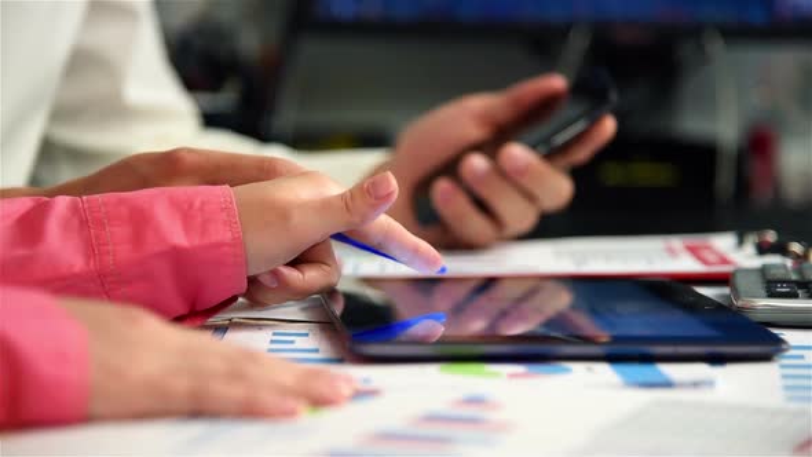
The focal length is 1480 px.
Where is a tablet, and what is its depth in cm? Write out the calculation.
Pixel: (541, 318)
Edge pixels: (330, 314), (785, 343)
Size in pixels = √((785 - 330)² + (343 - 314)²) = 456 px
Actual size ≈ 21.0 cm
Depth = focal length · actual size / size in pixels = 1480 · 21.0 / 456 = 68.2 cm
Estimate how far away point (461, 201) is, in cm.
102.6
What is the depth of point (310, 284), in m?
0.724
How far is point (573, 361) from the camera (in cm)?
63.7
